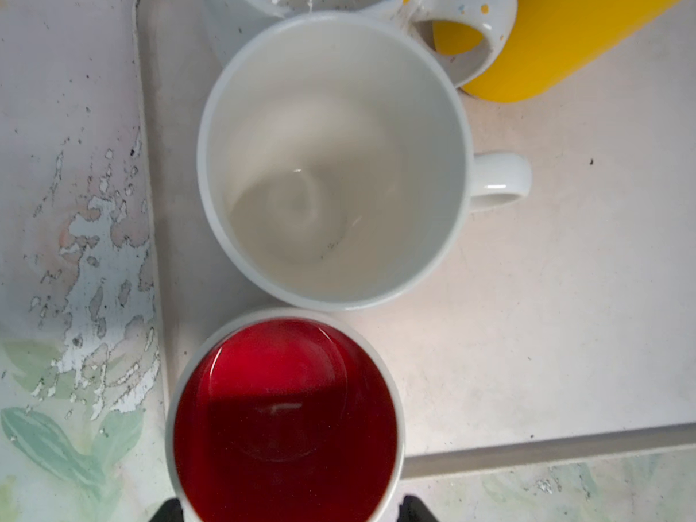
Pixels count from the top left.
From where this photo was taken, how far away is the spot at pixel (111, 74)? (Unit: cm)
Somewhere near 19.4 cm.
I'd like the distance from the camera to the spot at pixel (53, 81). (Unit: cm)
The camera is 18.8 cm from the spot at pixel (53, 81).
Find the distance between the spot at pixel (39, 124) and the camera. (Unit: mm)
I'd estimate 186 mm.
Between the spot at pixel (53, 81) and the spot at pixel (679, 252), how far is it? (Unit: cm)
Best guess: 36.5 cm.
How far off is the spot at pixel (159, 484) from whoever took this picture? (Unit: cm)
The spot at pixel (159, 484) sits about 19.3 cm away.
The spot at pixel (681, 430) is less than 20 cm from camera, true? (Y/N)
N
